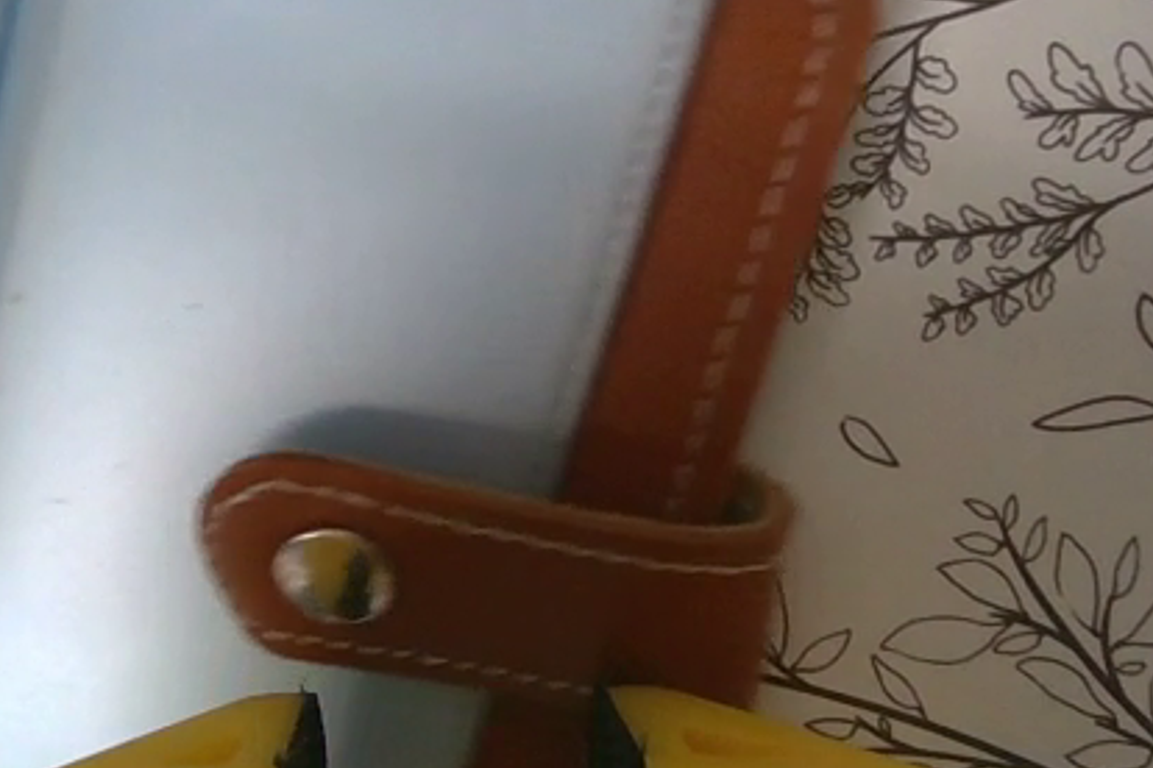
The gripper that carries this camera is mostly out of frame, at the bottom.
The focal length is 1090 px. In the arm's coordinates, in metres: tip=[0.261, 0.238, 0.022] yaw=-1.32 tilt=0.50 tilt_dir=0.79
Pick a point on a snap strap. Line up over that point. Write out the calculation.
Snap strap: pixel (494, 563)
Where the gripper would land: (459, 738)
Error right in the image ≈ 0.005 m
Error up in the image ≈ 0.017 m
Image right, in the arm's axes = (cos(yaw), sin(yaw)) = (cos(-1.32), sin(-1.32)) = (0.248, -0.969)
Image up, in the arm's axes = (-sin(yaw), cos(yaw)) = (0.969, 0.248)
Move = error right × image right + error up × image up = 0.005 × (0.248, -0.969) + 0.017 × (0.969, 0.248) = (0.018, -0.001) m
Target = tip + move = (0.261, 0.238) + (0.018, -0.001) = (0.279, 0.237) m
Length of the move = √(0.018² + (-0.001)²) = 0.018 m
Lined up already (within 0.02 m)? 0.018 < 0.02, so yes
